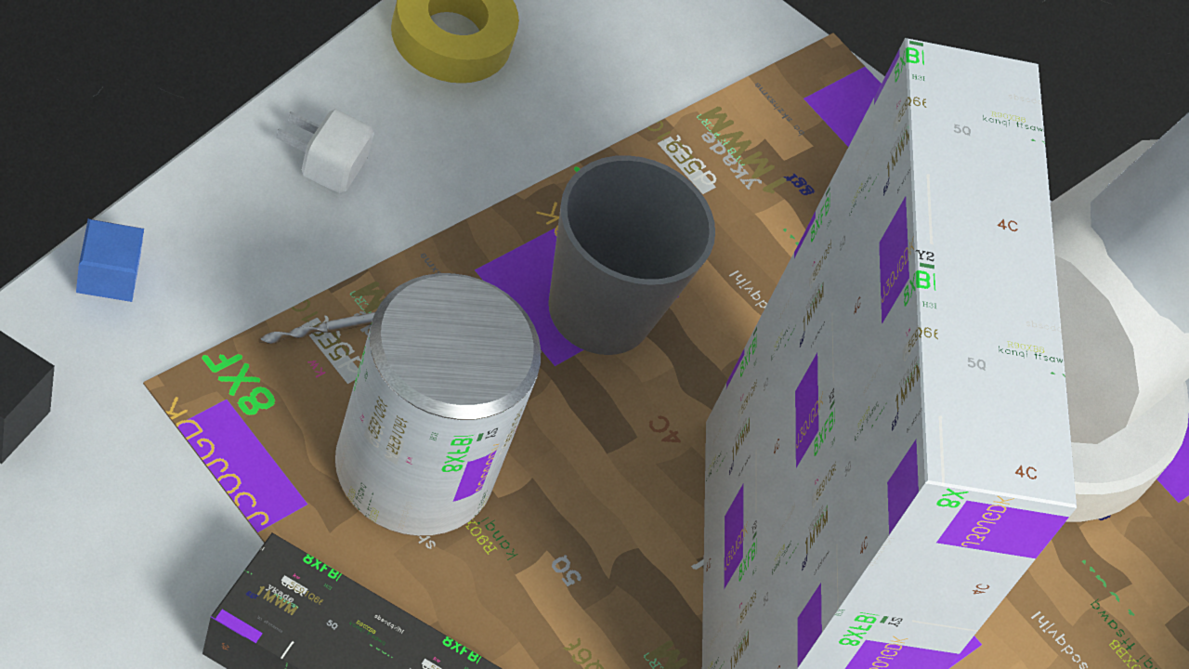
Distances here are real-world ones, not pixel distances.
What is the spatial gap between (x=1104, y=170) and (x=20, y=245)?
107.6 cm

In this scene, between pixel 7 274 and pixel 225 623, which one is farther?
pixel 7 274

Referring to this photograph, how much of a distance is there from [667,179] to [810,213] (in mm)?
131

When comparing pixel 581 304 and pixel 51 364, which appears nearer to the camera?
pixel 51 364

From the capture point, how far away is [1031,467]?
819 mm

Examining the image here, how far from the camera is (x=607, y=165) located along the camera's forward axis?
1129mm

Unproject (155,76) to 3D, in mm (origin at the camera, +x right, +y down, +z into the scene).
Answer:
(-380, -223, 2063)

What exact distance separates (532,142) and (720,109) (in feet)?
0.36

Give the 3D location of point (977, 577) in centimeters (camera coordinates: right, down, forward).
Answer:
(13.8, 8.7, 85.8)

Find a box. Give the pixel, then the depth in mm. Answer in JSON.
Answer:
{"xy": [897, 391], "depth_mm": 854}

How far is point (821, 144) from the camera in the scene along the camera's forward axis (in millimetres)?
1269

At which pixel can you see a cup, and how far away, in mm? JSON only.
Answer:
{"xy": [629, 239], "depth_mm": 1168}

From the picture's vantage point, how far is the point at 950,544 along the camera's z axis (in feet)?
2.75

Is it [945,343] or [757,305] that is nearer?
[945,343]

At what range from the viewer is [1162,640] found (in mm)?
1144

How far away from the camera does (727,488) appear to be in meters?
1.08

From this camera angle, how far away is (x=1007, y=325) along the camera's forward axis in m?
0.85

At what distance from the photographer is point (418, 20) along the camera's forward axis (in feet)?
4.03

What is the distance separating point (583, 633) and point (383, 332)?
17.4 cm
